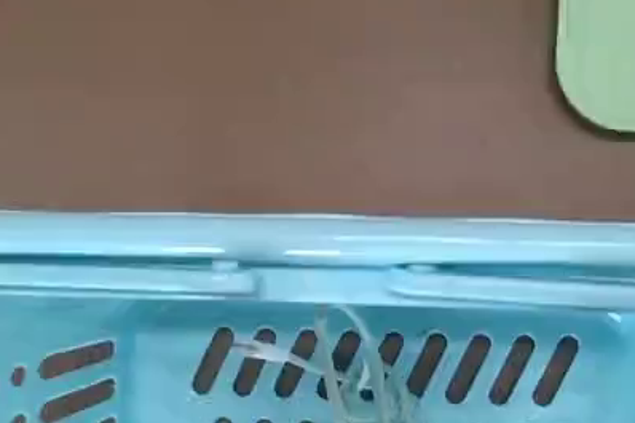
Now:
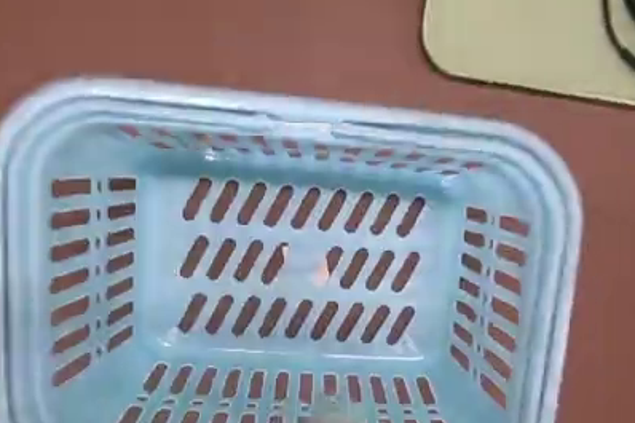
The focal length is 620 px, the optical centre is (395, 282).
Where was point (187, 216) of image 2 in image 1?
[200, 388]
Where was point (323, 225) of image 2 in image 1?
[410, 393]
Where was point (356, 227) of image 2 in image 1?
[465, 393]
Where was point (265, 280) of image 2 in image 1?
out of view
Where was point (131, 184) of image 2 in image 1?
[103, 352]
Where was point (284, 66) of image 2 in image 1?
[336, 146]
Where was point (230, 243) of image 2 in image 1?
out of view
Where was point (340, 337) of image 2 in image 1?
out of view
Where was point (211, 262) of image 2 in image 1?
out of view
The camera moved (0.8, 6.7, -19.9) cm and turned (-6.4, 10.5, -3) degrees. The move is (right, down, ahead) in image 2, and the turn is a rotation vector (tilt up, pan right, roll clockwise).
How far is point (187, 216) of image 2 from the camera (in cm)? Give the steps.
Match in image 1: (200, 388)
Lens distortion: small
Corrected for the turn = (200, 388) rotated by (6.4, -10.5, 3) degrees = (65, 309)
Disparity in x = 65 − 187 = -122 px
Pixels from centre = 65 − 395 = -330 px
Depth = (focal length × move right − pixels from centre × move ahead) / disparity = (620 × 0.8 − (-330) × (-19.9)) / (-122) = (496 − 6567) / (-122) = -6071 / (-122) = 49.8 cm
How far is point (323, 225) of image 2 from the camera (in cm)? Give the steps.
Match in image 1: (410, 393)
Lens distortion: small
Corrected for the turn = (410, 393) rotated by (6.4, -10.5, 3) degrees = (292, 321)
Disparity in y = 321 − 225 = 96 px
Pixels from centre = 321 − 282 = 39 px
Depth = (focal length × move down − pixels from centre × move ahead) / disparity = (620 × 6.7 − 39 × (-19.9)) / 96 = (4154 − (-776.1)) / 96 = 4930.1 / 96 = 51.4 cm
